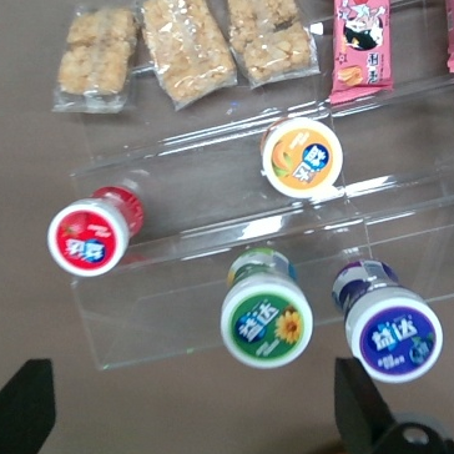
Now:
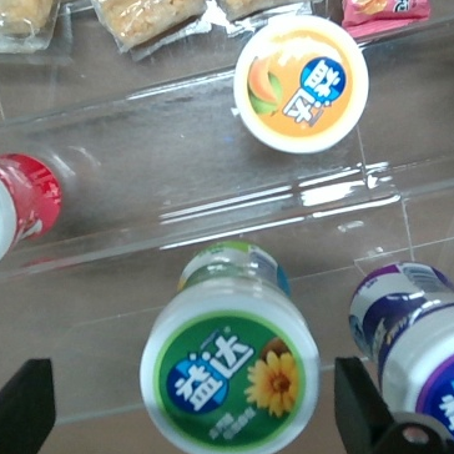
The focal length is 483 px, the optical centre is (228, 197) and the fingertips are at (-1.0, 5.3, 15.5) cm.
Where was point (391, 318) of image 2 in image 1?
[352, 294]
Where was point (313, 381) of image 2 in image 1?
[308, 325]
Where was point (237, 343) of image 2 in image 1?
[270, 307]
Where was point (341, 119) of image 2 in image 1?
[326, 178]
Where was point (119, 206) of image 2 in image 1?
[181, 218]
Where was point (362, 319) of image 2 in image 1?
[338, 294]
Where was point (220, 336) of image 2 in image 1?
[262, 303]
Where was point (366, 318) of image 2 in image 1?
[340, 293]
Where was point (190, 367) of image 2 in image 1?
[247, 319]
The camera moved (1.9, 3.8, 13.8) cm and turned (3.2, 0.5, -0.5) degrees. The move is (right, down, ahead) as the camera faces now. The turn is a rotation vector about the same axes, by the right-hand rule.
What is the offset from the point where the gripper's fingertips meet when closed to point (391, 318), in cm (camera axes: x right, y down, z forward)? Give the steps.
Same point in image 1: (352, 294)
Lens distortion: small
Without the rotation = (352, 294) rotated by (-3.2, -0.5, 0.5) degrees = (348, 323)
Parallax in x = 348 - 391 = -43 px
Pixels from centre = 348 - 228 = 120 px
Depth = (focal length * move right - pixels from centre * move ahead) / parallax = (483 * 1.9 - 120 * 13.8) / (-43) = (917.7 - 1656) / (-43) = -738.3 / (-43) = 17.2 cm
Right of the camera = (x - centre x) * depth / focal length = (391 - 228) * 17.2 / 483 = 5.8 cm
Down from the camera = (y - centre y) * depth / focal length = (318 - 197) * 17.2 / 483 = 4.3 cm
From the fingertips = (right, down, depth) - fingertips = (5.8, 4.3, 17.2) - (-1.0, 5.3, 15.5) = (6.8, -1.0, 1.7) cm
Between the fingers? no
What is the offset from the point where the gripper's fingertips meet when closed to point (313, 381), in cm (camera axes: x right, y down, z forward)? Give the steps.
Same point in image 1: (308, 325)
Lens distortion: small, but there's too little parallax to triangulate reliably
Depth: about 14.3 cm
Right of the camera = (x - centre x) * depth / focal length = (313 - 228) * 14.3 / 483 = 2.5 cm
Down from the camera = (y - centre y) * depth / focal length = (381 - 197) * 14.3 / 483 = 5.4 cm
From the fingertips = (right, down, depth) - fingertips = (2.5, 5.4, 14.3) - (-1.0, 5.3, 15.5) = (3.5, 0.1, -1.2) cm
Between the fingers? maybe
